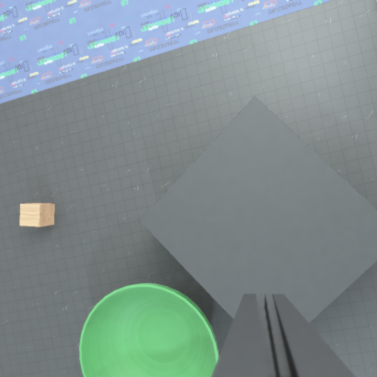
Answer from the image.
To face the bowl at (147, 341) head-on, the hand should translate 5 in to the left and 10 in down.
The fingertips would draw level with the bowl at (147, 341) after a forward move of 12 in.
